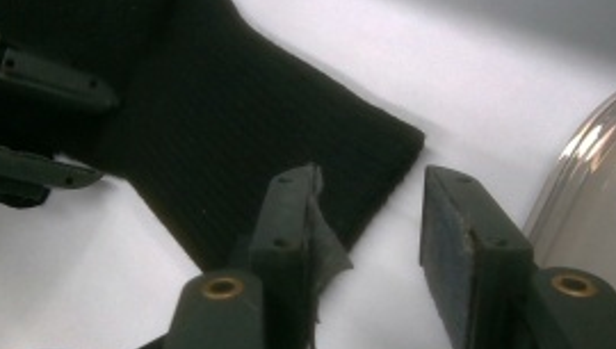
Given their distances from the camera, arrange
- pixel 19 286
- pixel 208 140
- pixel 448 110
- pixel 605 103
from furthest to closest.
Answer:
pixel 19 286, pixel 208 140, pixel 448 110, pixel 605 103

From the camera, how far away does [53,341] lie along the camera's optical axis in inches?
7.33

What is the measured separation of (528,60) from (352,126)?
0.051 meters

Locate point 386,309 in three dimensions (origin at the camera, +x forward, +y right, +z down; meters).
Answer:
(0.131, 0.021, 0.036)

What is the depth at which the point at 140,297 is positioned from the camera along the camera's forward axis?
17.2cm

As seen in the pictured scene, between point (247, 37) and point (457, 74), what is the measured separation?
7.7cm

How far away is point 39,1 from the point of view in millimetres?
219

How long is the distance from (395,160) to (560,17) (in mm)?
58

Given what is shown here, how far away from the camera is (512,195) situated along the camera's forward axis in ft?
0.408

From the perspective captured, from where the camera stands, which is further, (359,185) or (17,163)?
(17,163)

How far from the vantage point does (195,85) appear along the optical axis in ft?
0.596

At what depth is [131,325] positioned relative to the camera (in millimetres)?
171

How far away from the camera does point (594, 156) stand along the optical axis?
11.6cm

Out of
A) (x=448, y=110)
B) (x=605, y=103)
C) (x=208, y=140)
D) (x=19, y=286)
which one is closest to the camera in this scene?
(x=605, y=103)

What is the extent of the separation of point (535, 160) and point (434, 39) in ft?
0.155

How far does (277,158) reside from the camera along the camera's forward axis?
0.155 metres

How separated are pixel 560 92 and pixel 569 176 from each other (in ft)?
0.076

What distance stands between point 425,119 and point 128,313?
0.119 metres

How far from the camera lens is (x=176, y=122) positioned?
0.594ft

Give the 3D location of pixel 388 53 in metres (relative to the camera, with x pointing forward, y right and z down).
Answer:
(0.152, 0.025, -0.037)

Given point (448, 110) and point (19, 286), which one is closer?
point (448, 110)

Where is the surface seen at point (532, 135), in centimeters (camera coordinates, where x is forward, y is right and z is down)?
(12.6, 5.8, -1.0)

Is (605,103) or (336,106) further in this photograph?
(336,106)
